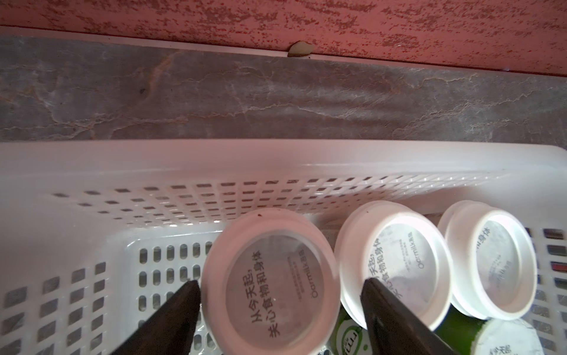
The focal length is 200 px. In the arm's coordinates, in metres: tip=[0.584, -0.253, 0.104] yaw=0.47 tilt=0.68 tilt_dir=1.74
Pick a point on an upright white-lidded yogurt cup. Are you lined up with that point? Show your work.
Upright white-lidded yogurt cup: at (272, 282)
Going straight down, the gripper lands at: (280, 287)
Error right in the image ≈ -0.004 m
Error up in the image ≈ 0.002 m
Image right, in the arm's axes = (cos(yaw), sin(yaw)) = (cos(0.47), sin(0.47)) = (0.892, 0.453)
Image up, in the arm's axes = (-sin(yaw), cos(yaw)) = (-0.453, 0.892)
Move = error right × image right + error up × image up = -0.004 × (0.892, 0.453) + 0.002 × (-0.453, 0.892) = (-0.004, 0.000) m
Target = tip + move = (0.584, -0.253) + (-0.004, 0.000) = (0.580, -0.253) m
Length of the move = √((-0.004)² + 0.000²) = 0.004 m
Lined up (within 0.02 m)? 0.004 < 0.02, so yes
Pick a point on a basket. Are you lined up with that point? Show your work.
Basket: at (276, 160)
Going straight down, the gripper lands at: (280, 287)
Error right in the image ≈ -0.007 m
Error up in the image ≈ 0.053 m
Image right, in the arm's axes = (cos(yaw), sin(yaw)) = (cos(0.47), sin(0.47)) = (0.892, 0.453)
Image up, in the arm's axes = (-sin(yaw), cos(yaw)) = (-0.453, 0.892)
Move = error right × image right + error up × image up = -0.007 × (0.892, 0.453) + 0.053 × (-0.453, 0.892) = (-0.030, 0.044) m
Target = tip + move = (0.584, -0.253) + (-0.030, 0.044) = (0.554, -0.209) m
Length of the move = √((-0.030)² + 0.044²) = 0.053 m
Lined up (within 0.02 m)? 0.053 ≥ 0.02, so no
